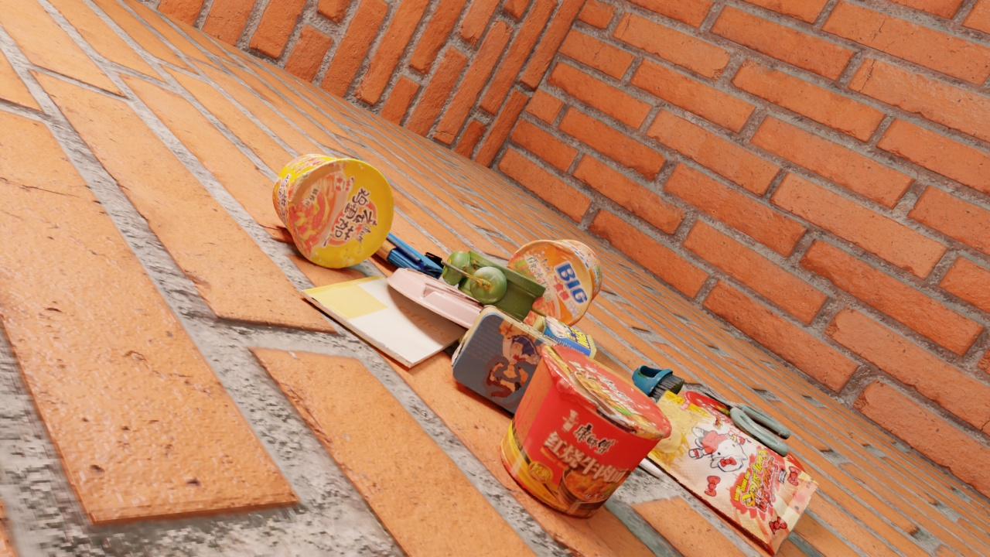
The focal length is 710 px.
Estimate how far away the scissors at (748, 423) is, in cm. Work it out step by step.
Edge pixels: (705, 392), (787, 446)
True size across the view ≈ 14.3 cm
Apparent size = sqrt((787 - 705)^2 + (446 - 392)^2) = 98 px
Distance from the camera = focal length * true size / apparent size = 710 * 14.3 / 98 = 103.6 cm
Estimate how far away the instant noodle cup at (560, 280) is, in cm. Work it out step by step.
Edge pixels: (507, 267), (600, 267)
True size across the view ≈ 15.4 cm
Apparent size = 600 - 507 = 93 px
Distance from the camera = focal length * true size / apparent size = 710 * 15.4 / 93 = 117.6 cm
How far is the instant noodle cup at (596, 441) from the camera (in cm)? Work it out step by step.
Edge pixels: (540, 353), (669, 435)
True size across the view ≈ 14.2 cm
Apparent size = sqrt((669 - 540)^2 + (435 - 353)^2) = 153 px
Distance from the camera = focal length * true size / apparent size = 710 * 14.2 / 153 = 65.9 cm
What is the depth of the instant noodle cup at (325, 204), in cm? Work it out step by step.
Edge pixels: (273, 205), (393, 205)
True size across the view ≈ 15.3 cm
Apparent size = 393 - 273 = 120 px
Distance from the camera = focal length * true size / apparent size = 710 * 15.3 / 120 = 90.5 cm
